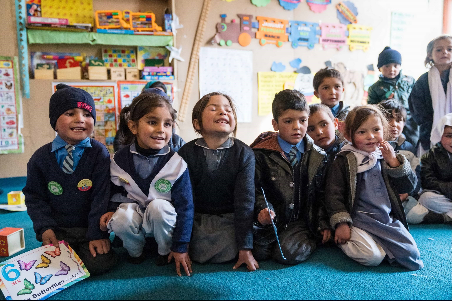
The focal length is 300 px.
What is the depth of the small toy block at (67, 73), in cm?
249.4
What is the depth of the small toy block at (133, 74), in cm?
268.0
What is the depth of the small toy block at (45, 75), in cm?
244.9
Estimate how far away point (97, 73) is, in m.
2.551
